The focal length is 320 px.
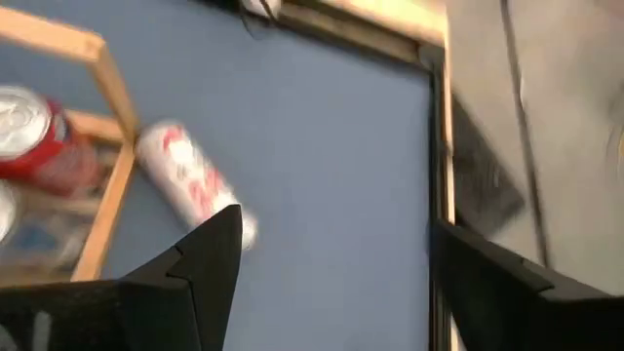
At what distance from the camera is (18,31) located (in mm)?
217

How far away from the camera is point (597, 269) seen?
1396 millimetres

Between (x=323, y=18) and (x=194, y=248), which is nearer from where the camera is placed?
(x=194, y=248)

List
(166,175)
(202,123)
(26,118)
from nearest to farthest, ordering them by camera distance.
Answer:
(26,118)
(166,175)
(202,123)

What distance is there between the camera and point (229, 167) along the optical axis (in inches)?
15.87

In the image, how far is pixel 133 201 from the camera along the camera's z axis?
0.36 meters

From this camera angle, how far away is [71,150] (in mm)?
264

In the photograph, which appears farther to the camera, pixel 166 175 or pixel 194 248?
pixel 166 175

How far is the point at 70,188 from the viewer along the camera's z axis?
30.0cm

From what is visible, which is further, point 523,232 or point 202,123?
point 523,232

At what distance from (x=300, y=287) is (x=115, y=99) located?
279 millimetres

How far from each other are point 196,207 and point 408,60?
16.56 inches

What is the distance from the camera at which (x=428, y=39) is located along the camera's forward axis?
54.4cm

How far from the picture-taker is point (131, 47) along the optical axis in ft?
1.35

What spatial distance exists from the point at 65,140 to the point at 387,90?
1.417 feet

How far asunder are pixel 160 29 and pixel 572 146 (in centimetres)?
184.9

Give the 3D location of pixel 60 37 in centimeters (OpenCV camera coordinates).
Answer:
(-18.3, -10.0, 22.4)

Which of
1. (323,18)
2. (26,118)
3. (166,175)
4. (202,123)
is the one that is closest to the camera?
(26,118)

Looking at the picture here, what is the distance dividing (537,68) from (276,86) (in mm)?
1713

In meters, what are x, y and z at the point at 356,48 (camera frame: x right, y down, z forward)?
(0.066, -0.215, 0.527)

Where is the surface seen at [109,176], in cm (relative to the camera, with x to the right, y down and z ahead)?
(-22.4, 0.0, 33.9)

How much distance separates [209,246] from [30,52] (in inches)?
18.11

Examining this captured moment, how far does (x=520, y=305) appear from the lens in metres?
0.06
